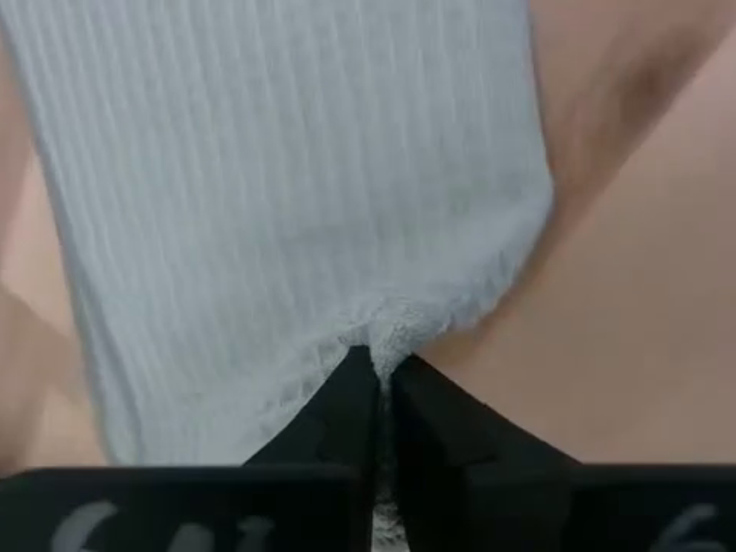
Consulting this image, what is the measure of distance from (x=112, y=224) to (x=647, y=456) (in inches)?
7.21

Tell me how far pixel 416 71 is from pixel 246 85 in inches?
2.00

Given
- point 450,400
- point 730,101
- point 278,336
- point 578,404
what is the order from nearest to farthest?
point 450,400
point 730,101
point 578,404
point 278,336

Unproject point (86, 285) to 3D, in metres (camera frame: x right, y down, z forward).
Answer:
(-0.108, 0.004, 0.182)

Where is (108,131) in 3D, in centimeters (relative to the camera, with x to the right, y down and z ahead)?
(-8.9, -5.0, 16.4)

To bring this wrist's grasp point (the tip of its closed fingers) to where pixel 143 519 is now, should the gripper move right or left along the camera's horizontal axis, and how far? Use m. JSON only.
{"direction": "left", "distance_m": 0.018}

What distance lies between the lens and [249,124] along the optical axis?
0.486 feet

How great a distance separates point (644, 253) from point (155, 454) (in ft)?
0.60

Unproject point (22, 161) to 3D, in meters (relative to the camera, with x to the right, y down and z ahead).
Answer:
(-0.135, -0.045, 0.183)

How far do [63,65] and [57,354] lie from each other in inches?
4.60

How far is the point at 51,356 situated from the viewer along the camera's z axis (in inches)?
8.00

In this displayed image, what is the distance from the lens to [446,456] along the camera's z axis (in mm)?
63

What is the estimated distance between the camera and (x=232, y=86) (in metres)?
0.15

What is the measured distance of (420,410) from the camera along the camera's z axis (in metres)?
0.07

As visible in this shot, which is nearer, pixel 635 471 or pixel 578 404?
pixel 635 471

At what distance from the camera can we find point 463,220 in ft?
0.45

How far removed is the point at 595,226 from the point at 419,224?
0.04m

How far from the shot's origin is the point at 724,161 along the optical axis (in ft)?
0.39

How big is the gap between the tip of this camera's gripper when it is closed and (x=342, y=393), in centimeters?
3.1

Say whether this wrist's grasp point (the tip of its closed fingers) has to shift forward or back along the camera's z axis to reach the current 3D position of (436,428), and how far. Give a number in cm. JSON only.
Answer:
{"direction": "back", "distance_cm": 4.1}

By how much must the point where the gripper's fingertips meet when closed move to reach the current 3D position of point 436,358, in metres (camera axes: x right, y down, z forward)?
(0.018, 0.004, 0.040)

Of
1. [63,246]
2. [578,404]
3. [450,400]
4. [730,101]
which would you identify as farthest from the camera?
[63,246]

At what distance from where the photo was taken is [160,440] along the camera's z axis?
0.616ft

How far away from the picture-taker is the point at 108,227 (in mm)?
173

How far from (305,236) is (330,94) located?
0.04m

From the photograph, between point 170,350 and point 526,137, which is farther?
point 170,350

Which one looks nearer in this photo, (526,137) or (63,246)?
(526,137)
